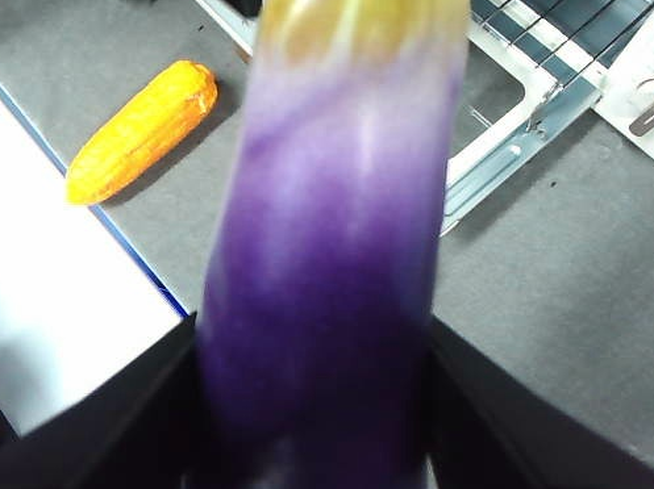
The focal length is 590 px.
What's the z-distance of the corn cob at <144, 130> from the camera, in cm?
42.4 cm
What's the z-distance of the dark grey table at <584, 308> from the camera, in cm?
40.3 cm
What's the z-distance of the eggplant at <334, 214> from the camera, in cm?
8.4 cm
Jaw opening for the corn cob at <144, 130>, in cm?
4.5 cm
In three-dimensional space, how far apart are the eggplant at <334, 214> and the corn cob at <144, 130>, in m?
0.363 m
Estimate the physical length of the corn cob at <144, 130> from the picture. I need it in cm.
13.9 cm
